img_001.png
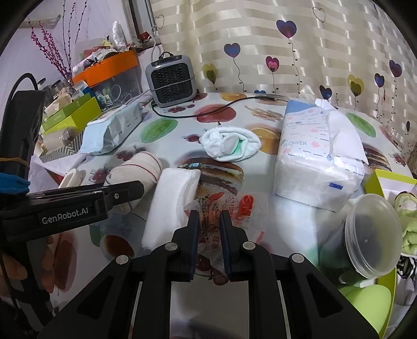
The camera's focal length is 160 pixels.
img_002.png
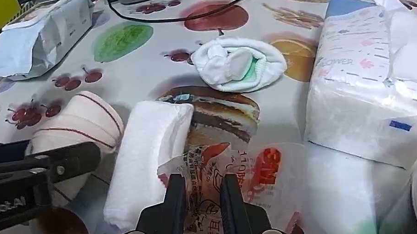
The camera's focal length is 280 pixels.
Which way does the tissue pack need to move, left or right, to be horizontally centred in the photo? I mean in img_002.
Right.
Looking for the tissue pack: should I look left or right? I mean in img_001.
Right.
